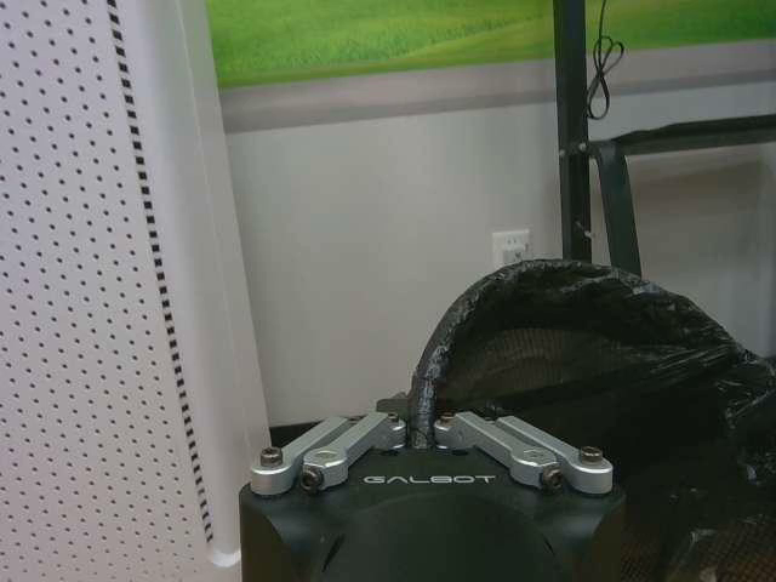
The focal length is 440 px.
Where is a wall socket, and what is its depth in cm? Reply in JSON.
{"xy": [513, 249], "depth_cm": 83.1}
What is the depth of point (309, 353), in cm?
85.1
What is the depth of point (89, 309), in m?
0.370
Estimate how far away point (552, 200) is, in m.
0.836
